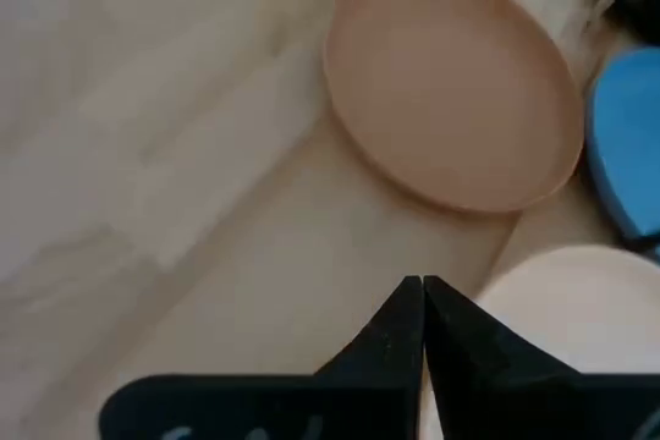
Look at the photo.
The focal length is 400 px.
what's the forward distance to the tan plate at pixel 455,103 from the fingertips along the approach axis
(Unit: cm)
17.3 cm
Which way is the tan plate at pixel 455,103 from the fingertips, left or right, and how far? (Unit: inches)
right by 1.3 in
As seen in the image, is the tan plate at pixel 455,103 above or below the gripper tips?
above
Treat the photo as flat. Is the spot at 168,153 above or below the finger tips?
above
